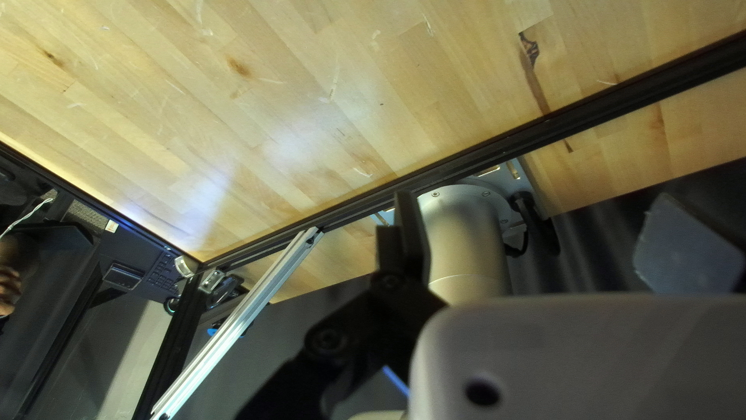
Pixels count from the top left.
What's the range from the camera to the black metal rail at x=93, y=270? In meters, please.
1.978 meters
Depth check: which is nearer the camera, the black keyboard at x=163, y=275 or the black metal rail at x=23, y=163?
the black metal rail
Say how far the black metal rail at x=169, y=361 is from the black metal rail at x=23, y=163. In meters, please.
0.302 meters
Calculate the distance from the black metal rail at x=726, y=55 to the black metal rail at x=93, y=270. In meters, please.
2.348 meters
